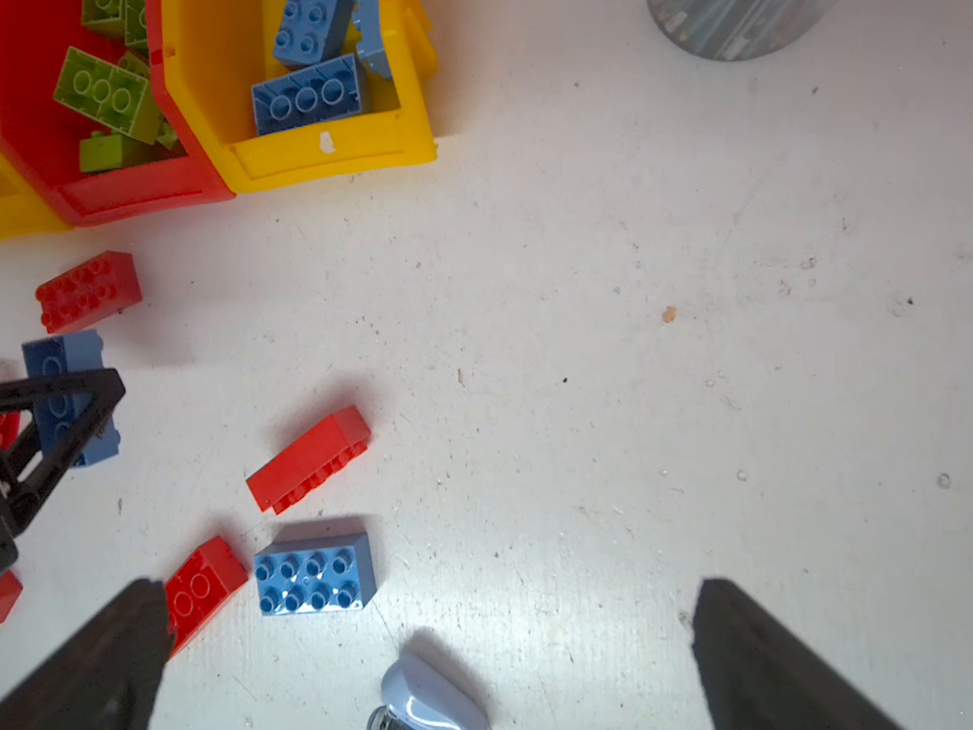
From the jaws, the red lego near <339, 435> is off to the left as seen in the photo.
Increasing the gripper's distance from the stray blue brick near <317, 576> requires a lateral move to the right.
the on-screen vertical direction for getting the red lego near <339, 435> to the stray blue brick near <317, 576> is down
